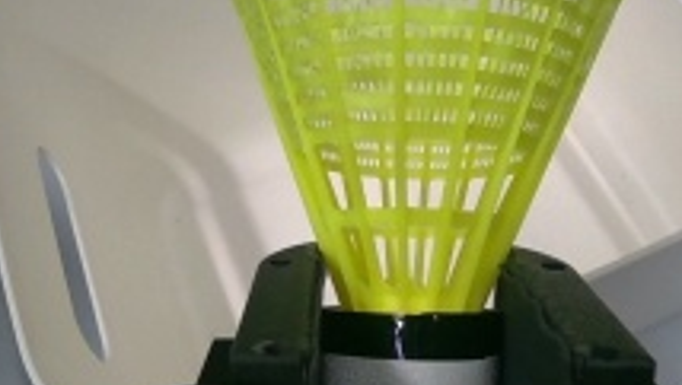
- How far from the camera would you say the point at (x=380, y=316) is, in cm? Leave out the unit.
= 9.0
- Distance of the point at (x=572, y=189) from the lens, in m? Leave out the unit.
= 0.332
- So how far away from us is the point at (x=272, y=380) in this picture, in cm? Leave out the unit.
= 7.2
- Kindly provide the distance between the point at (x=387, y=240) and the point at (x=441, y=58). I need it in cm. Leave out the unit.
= 2.4
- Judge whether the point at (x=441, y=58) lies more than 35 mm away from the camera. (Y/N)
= Y
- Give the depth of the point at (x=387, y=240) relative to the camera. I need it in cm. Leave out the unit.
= 9.1
